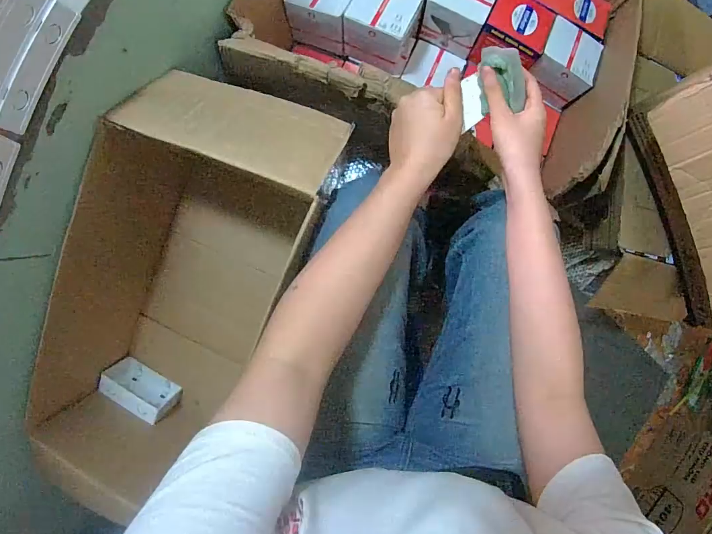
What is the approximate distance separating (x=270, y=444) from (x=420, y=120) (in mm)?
322

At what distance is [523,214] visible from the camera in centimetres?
37.6

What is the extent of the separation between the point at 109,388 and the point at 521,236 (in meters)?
0.700

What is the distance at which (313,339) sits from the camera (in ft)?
1.063

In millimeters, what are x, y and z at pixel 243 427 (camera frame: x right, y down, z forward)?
(-72, 105, 249)

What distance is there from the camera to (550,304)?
35.4 centimetres

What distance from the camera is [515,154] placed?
0.386m

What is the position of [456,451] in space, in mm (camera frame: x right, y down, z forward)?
(121, 211, 436)

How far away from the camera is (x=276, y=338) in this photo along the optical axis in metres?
0.319

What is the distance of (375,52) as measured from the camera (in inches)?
29.49

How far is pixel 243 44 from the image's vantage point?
0.523 m

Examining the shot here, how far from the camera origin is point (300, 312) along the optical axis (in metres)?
0.324

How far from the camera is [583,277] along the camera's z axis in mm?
1011

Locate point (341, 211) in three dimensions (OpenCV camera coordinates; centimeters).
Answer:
(-1.5, -5.9, 44.0)
